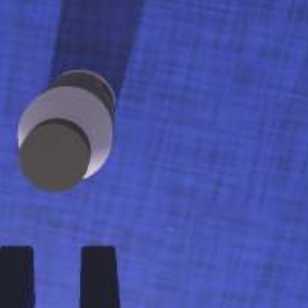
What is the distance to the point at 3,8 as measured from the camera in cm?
34.8

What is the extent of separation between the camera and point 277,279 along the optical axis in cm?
40.4

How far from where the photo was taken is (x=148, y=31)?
357mm

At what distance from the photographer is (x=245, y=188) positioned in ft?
1.267

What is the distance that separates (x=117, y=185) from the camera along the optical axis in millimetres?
382

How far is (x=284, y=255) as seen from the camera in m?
0.399

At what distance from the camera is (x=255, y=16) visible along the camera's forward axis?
0.358 meters

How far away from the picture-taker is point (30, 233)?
15.25 inches
